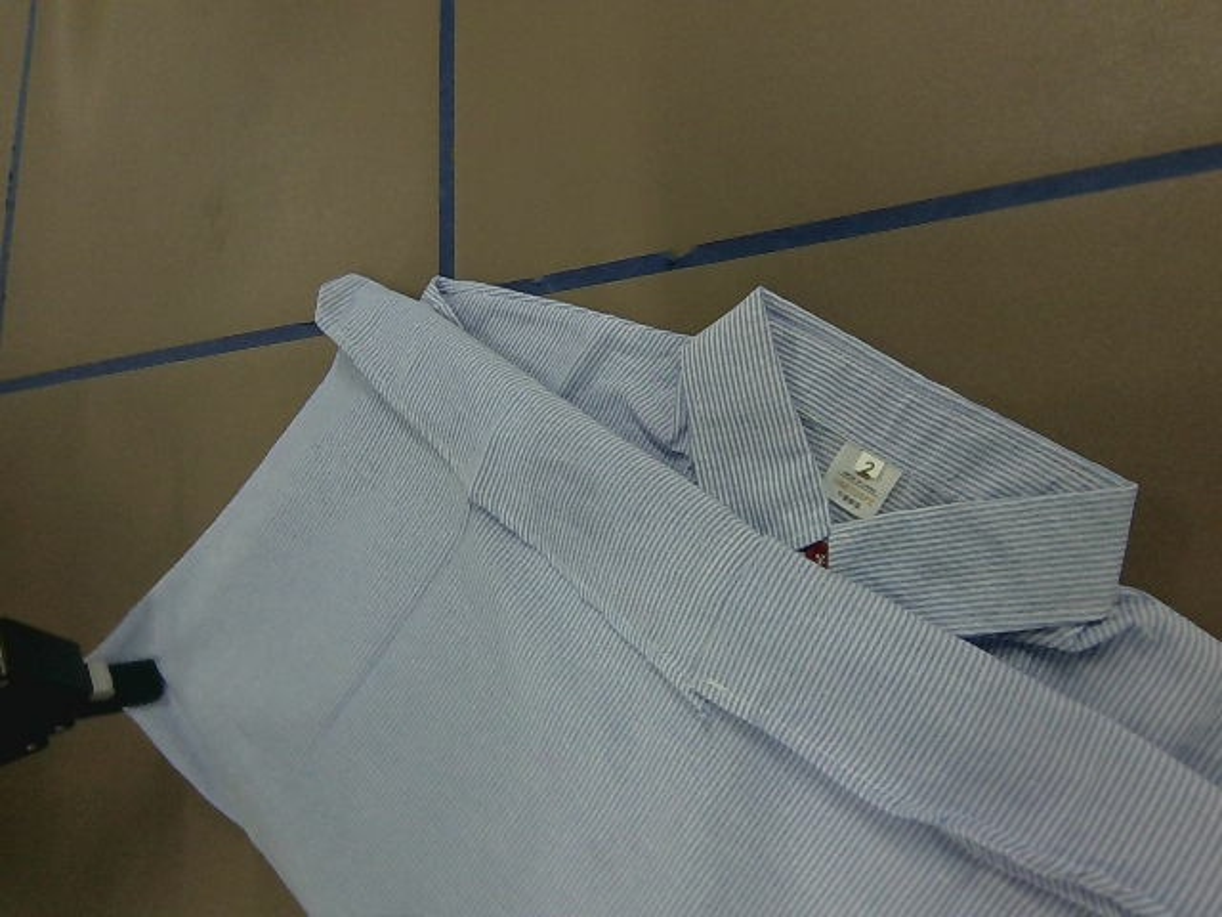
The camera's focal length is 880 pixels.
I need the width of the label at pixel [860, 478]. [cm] 2.3 centimeters
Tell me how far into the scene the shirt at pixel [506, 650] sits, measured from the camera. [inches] 15.2 inches
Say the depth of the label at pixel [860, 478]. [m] 0.335 meters
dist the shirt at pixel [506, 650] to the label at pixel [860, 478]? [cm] 16.8 centimeters
